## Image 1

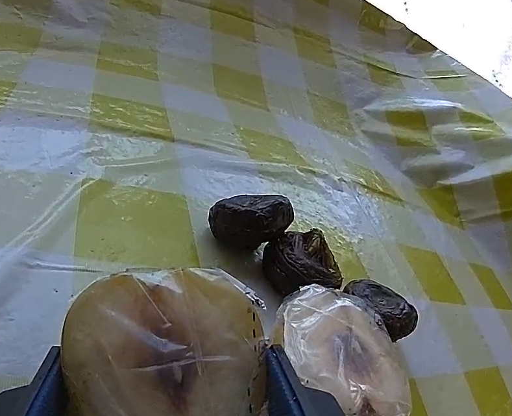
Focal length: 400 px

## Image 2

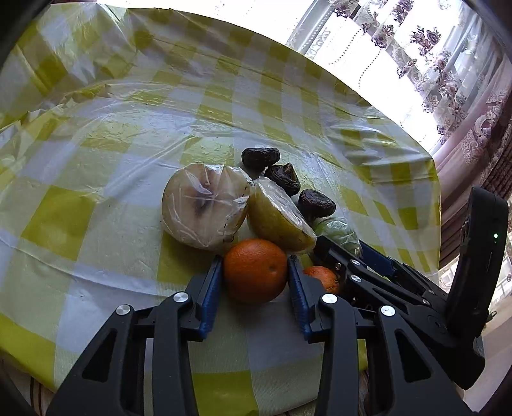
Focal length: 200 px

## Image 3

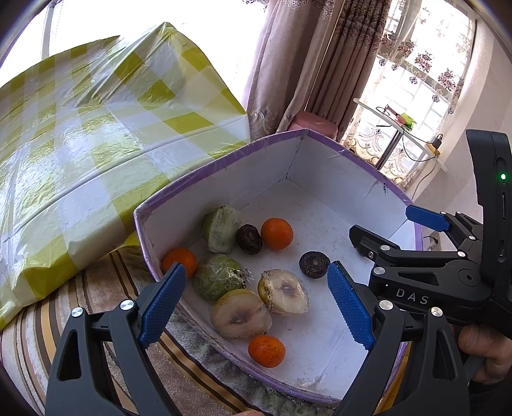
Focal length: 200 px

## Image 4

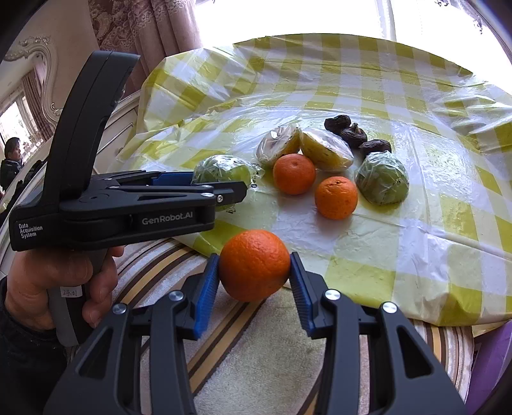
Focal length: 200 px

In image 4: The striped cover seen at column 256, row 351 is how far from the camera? 10.2 cm
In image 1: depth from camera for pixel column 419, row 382 19.1 cm
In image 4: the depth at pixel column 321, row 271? 13.9 cm
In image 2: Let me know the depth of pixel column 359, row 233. 24.1 cm
